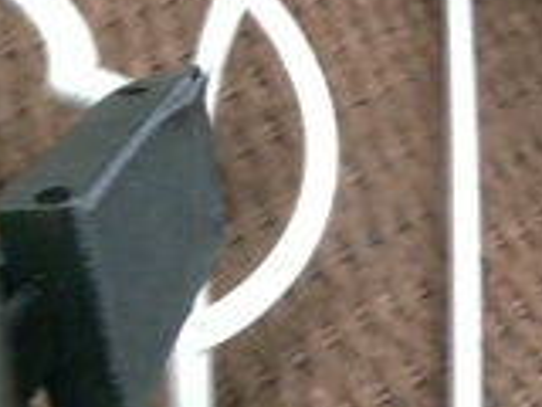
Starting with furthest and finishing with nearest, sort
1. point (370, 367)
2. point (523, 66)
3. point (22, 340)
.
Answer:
point (523, 66)
point (370, 367)
point (22, 340)

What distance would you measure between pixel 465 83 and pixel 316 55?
0.198 ft

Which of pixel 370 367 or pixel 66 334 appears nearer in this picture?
pixel 66 334

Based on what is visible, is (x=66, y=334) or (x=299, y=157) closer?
(x=66, y=334)

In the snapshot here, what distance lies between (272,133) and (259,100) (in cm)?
1.6

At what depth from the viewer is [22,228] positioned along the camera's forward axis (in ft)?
0.270

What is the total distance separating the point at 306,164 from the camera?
26.8 centimetres

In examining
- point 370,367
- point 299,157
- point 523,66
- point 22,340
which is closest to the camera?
point 22,340

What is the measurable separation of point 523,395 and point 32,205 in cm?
19.8

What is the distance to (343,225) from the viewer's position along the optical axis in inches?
10.27

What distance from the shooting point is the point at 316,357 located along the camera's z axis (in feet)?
0.788

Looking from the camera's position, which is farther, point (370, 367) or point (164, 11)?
point (164, 11)

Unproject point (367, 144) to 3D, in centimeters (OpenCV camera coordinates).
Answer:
(3.7, -2.2, 27.6)

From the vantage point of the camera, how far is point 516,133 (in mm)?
280

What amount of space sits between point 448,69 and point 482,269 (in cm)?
8.6

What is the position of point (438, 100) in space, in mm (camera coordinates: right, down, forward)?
(67, -41, 286)

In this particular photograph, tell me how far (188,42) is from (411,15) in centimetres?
9.2

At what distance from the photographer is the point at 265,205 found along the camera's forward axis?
0.264 metres

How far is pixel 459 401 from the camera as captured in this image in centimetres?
23.1

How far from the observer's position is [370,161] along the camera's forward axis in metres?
0.273

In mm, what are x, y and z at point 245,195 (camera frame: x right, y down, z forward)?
(-8, -3, 266)

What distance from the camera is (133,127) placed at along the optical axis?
0.096 meters
